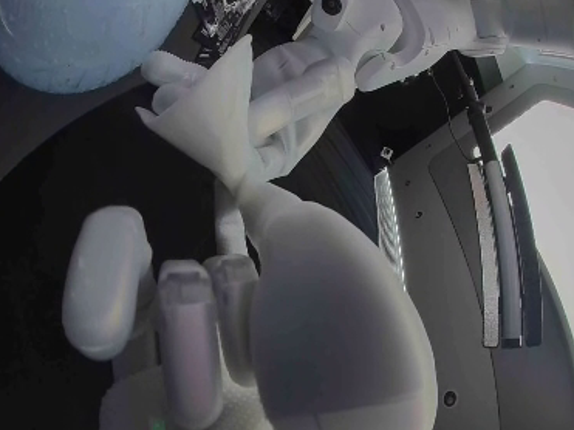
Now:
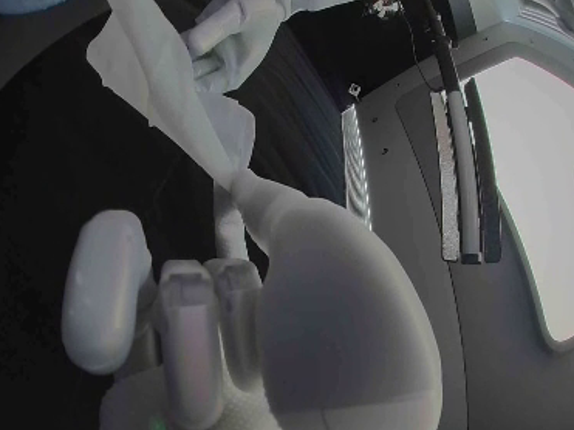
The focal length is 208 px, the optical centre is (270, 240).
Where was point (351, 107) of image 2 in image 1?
[384, 170]
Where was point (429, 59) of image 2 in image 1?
[458, 116]
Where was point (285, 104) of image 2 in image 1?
[320, 171]
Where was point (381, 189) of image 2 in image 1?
[416, 255]
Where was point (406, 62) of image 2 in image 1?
[436, 122]
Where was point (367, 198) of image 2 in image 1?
[401, 262]
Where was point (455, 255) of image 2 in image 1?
[496, 341]
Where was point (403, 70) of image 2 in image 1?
[433, 130]
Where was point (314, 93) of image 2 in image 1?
[348, 158]
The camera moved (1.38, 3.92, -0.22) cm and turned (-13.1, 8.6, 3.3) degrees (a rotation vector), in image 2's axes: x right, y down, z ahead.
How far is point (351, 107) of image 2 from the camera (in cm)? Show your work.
In image 1: (384, 170)
Lens distortion: too large to triangulate
Estimated depth: about 281.0 cm
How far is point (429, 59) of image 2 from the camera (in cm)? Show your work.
In image 1: (458, 116)
Lens distortion: too large to triangulate
Estimated depth: about 178.7 cm
